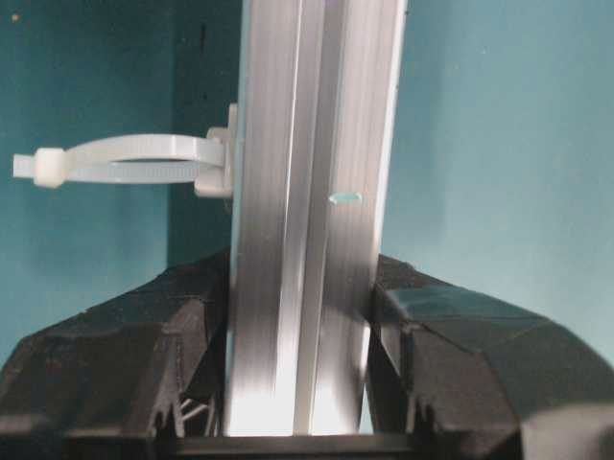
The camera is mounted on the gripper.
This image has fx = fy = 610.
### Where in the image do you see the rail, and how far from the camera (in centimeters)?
(308, 144), 12 centimetres

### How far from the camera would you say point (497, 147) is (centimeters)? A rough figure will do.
Looks like 18 centimetres.

